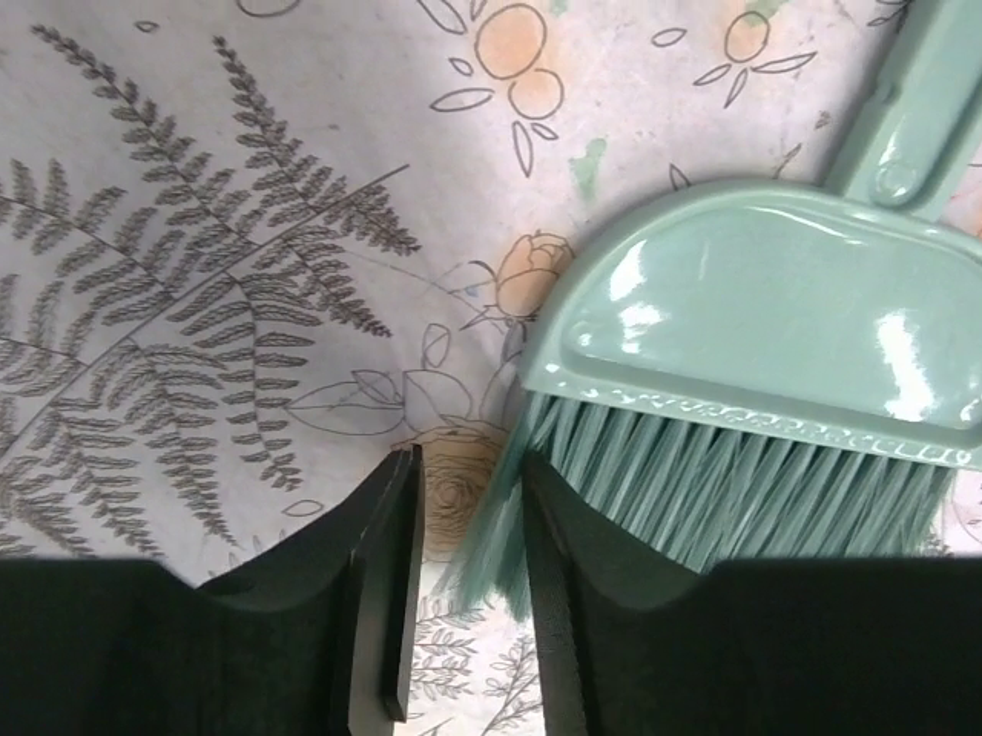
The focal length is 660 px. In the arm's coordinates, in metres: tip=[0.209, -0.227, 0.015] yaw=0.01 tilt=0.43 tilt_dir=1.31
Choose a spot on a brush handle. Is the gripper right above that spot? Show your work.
Brush handle: pixel (965, 42)
Going straight down, the gripper lands at: (466, 446)
Gap right in the image ≈ 0.094 m
Gap up in the image ≈ 0.085 m
Image right, in the arm's axes = (cos(yaw), sin(yaw)) = (cos(0.01), sin(0.01)) = (1.000, 0.010)
Image up, in the arm's axes = (-sin(yaw), cos(yaw)) = (-0.010, 1.000)
Move = gap right · image right + gap up · image up = 0.094 · (1.000, 0.010) + 0.085 · (-0.010, 1.000) = (0.093, 0.086) m
New position = tip + move = (0.209, -0.227) + (0.093, 0.086) = (0.302, -0.141) m
Distance to move = √(0.093² + 0.086²) = 0.127 m
Lined up (within 0.02 m)? 0.127 ≥ 0.02, so no
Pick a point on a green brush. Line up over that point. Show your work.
Green brush: pixel (780, 359)
Going straight down, the gripper lands at: (466, 446)
Gap right in the image ≈ 0.068 m
Gap up in the image ≈ 0.022 m
Image right, in the arm's axes = (cos(yaw), sin(yaw)) = (cos(0.01), sin(0.01)) = (1.000, 0.010)
Image up, in the arm's axes = (-sin(yaw), cos(yaw)) = (-0.010, 1.000)
Move = gap right · image right + gap up · image up = 0.068 · (1.000, 0.010) + 0.022 · (-0.010, 1.000) = (0.068, 0.023) m
New position = tip + move = (0.209, -0.227) + (0.068, 0.023) = (0.277, -0.204) m
Distance to move = √(0.068² + 0.023²) = 0.072 m
Lined up already (within 0.02 m)? 0.072 ≥ 0.02, so no
